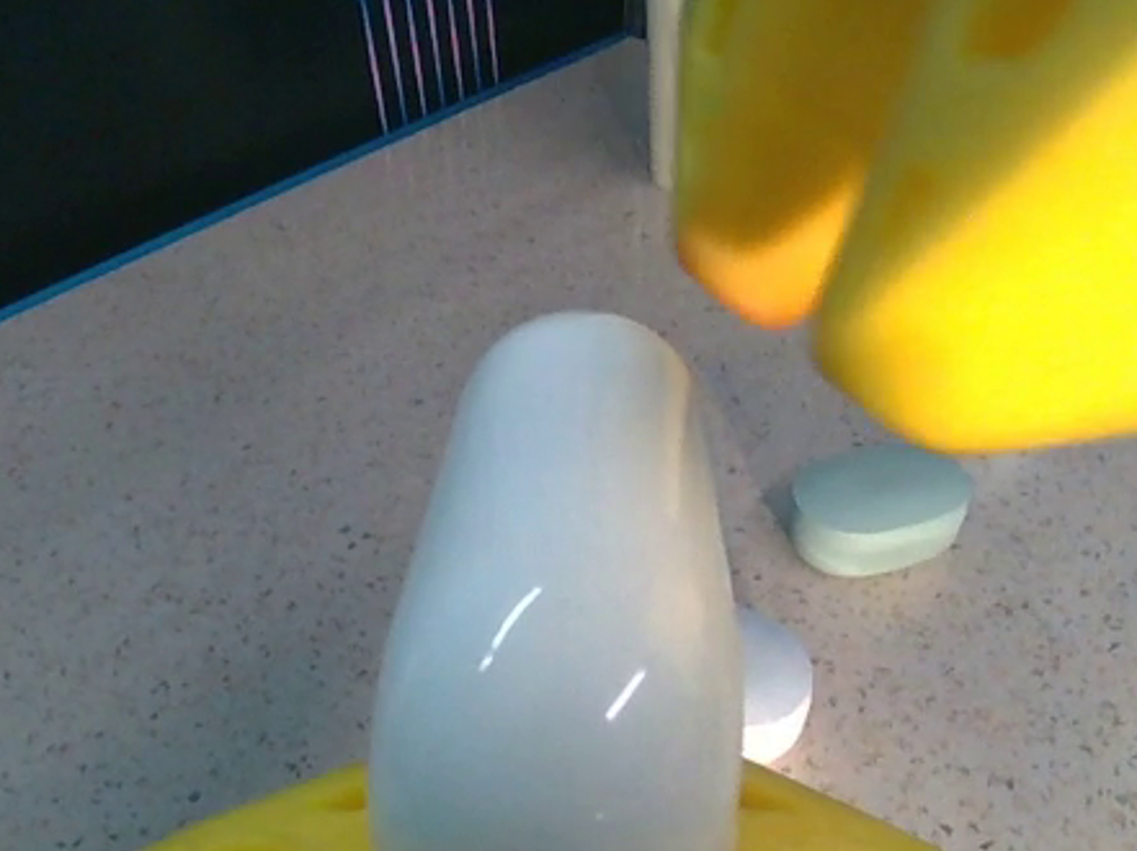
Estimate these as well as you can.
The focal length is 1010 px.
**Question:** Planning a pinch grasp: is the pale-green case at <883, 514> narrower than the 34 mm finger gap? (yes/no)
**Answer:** no

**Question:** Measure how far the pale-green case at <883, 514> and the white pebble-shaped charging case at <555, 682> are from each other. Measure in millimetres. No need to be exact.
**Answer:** 290

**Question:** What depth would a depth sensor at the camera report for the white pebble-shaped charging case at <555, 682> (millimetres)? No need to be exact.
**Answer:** 52

